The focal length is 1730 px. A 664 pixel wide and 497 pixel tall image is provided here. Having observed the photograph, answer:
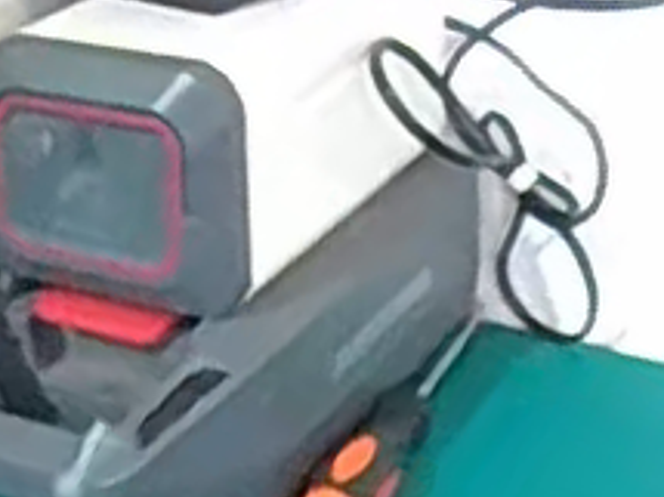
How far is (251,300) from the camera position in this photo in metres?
0.614

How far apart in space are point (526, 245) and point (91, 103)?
0.241 m

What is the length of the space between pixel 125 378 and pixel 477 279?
198 millimetres

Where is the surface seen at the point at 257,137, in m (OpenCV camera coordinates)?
(-0.026, -0.038, 0.592)

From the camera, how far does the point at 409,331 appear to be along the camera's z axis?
2.307 feet

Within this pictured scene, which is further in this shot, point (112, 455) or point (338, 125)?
point (338, 125)

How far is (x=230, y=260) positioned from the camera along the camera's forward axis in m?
0.602

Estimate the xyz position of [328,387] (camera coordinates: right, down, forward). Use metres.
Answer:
(-0.002, 0.050, 0.630)

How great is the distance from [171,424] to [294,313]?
0.196ft

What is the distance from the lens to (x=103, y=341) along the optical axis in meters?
0.632

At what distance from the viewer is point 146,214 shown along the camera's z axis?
59.1 cm

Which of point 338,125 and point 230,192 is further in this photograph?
point 338,125

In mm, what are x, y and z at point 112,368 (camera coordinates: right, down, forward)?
(-82, 45, 645)

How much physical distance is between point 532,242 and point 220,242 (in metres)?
0.206

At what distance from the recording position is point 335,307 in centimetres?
62.3

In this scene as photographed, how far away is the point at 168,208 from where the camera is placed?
1.926ft

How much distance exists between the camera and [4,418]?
24.92 inches

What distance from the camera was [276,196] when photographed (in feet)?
2.026

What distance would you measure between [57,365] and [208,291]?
0.267ft

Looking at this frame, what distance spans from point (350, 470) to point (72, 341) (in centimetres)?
11.5
